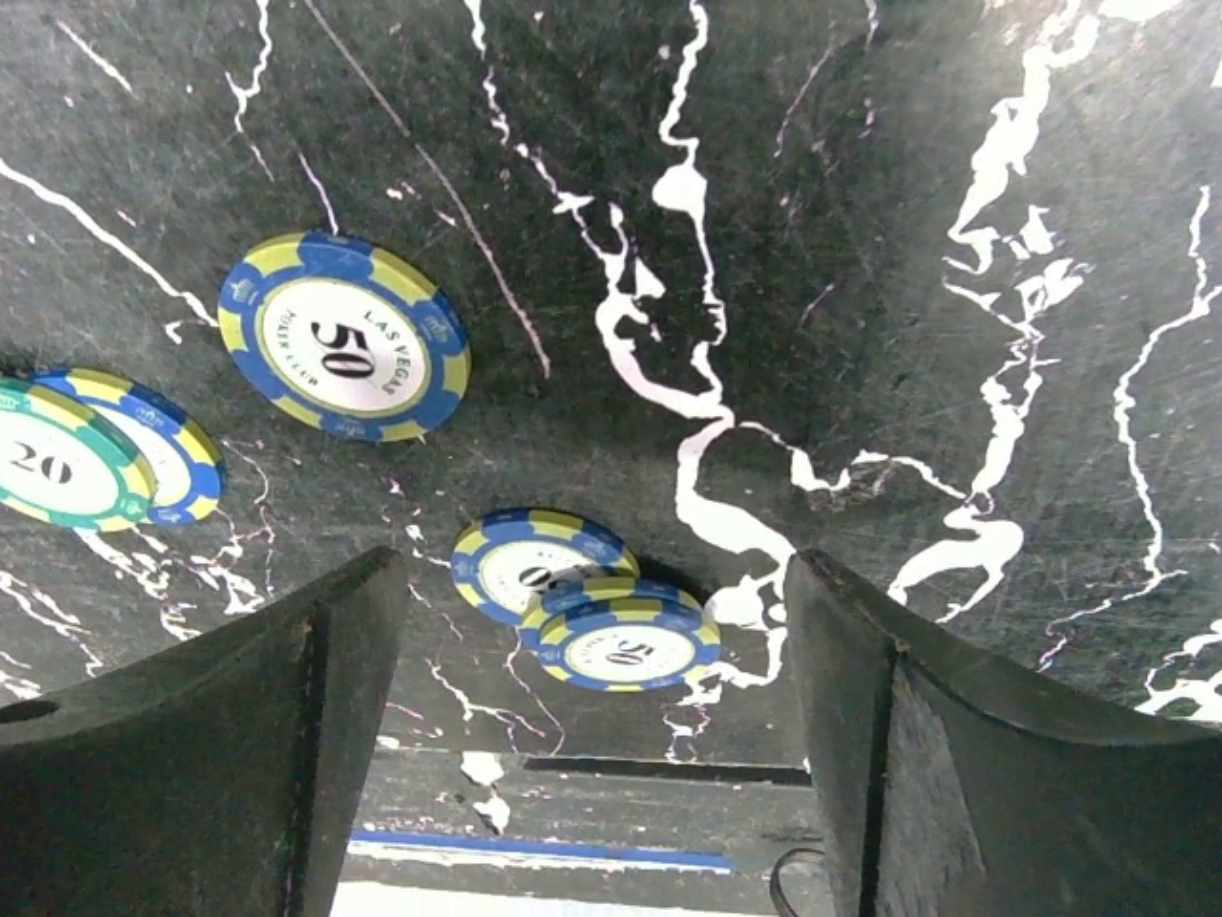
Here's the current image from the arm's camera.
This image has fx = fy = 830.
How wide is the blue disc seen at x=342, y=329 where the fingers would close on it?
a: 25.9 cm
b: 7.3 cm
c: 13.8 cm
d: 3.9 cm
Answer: d: 3.9 cm
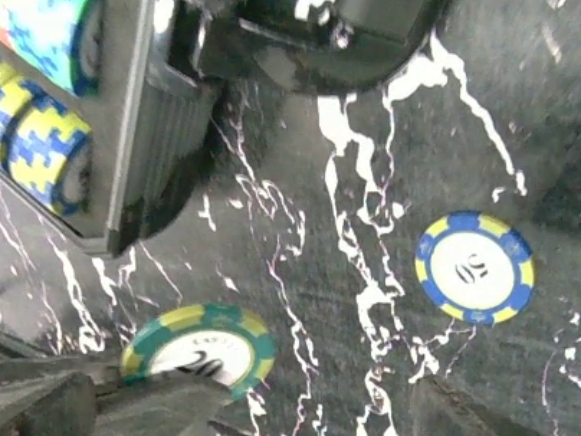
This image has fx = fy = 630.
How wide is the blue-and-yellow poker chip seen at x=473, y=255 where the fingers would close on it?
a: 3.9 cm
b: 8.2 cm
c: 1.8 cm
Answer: a: 3.9 cm
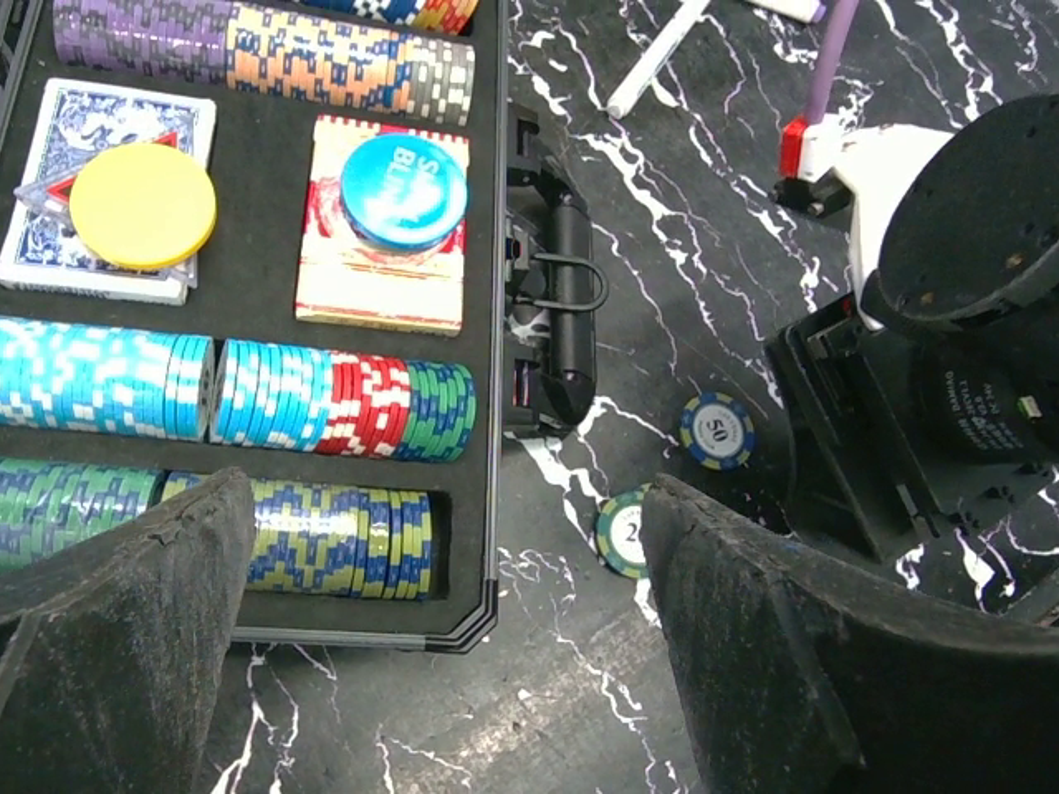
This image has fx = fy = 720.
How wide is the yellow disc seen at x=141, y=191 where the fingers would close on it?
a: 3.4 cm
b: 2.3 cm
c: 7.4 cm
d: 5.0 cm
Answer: d: 5.0 cm
